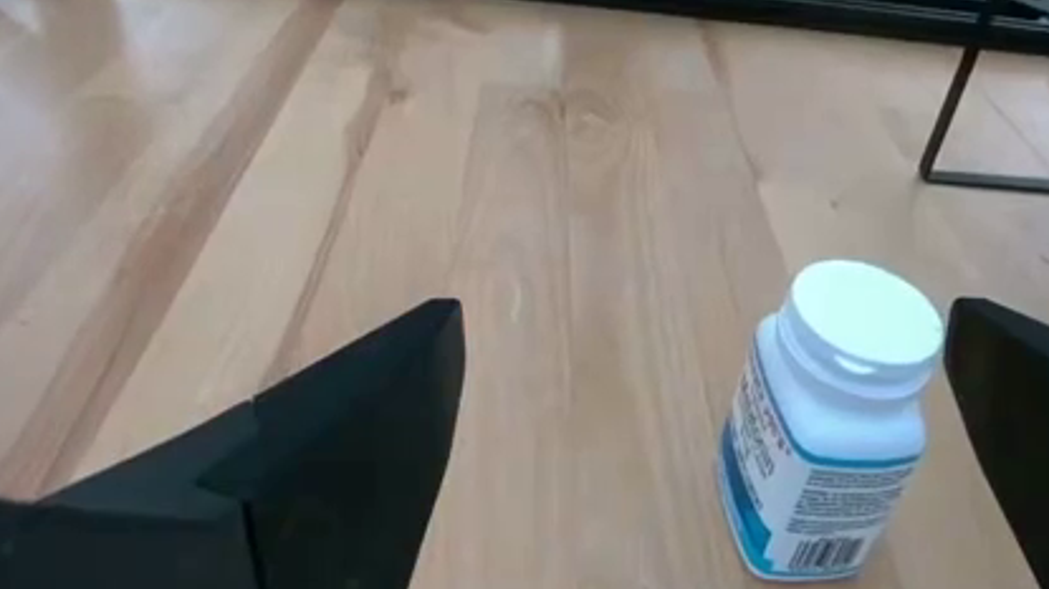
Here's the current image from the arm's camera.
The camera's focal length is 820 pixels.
[INFO] the white bottle at column 820, row 451 range from camera (m): 0.198
[INFO] the white bottle at column 820, row 451 grip opening (m): 0.050
[INFO] the white bottle at column 820, row 451 length estimate (m): 0.089
